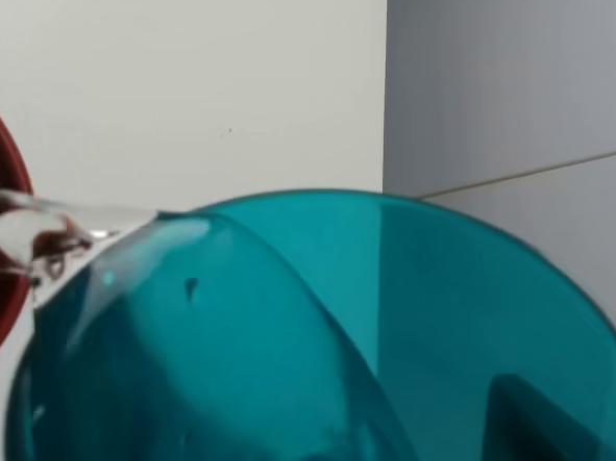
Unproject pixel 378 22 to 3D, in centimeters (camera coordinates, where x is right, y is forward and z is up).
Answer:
(5.7, 51.1, 16.7)

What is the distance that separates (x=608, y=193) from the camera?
0.469 meters

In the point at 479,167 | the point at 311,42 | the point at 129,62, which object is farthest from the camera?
the point at 479,167

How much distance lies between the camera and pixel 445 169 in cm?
54.9

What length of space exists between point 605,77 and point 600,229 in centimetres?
12.1

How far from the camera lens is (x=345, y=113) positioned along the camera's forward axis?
44.0cm

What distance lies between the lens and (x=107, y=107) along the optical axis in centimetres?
26.9

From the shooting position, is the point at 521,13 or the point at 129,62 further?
the point at 521,13

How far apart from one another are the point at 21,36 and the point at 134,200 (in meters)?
0.076

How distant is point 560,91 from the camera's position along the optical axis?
51.0 cm

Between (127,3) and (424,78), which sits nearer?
(127,3)

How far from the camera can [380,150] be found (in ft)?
1.566

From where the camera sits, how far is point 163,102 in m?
0.296

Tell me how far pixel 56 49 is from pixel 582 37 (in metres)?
0.419

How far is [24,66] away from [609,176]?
1.317ft

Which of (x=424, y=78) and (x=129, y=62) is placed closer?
(x=129, y=62)

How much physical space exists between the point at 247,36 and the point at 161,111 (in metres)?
0.092

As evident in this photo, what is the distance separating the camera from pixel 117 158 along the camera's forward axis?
0.882 feet

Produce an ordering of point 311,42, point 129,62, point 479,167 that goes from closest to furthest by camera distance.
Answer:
point 129,62
point 311,42
point 479,167

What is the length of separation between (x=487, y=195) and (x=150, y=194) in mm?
324

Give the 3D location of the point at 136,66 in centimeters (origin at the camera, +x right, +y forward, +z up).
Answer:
(-7.7, 28.6, 7.4)

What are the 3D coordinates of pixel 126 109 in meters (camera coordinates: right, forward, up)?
(-0.079, 0.277, 0.053)

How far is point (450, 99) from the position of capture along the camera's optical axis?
0.564 m
